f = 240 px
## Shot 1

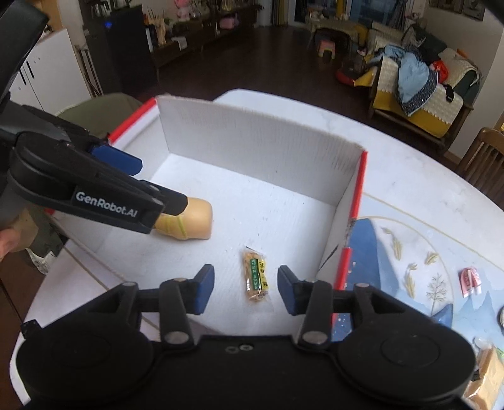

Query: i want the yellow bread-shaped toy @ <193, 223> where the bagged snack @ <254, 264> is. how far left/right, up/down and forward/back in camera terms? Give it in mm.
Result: Right 67 mm / down 43 mm / back 3 mm
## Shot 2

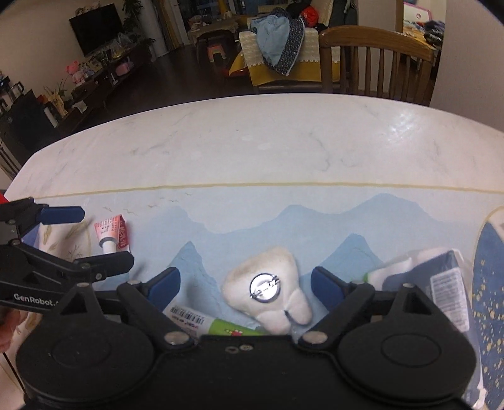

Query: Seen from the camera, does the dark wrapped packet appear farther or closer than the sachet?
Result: Closer
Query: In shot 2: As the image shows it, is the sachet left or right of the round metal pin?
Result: Left
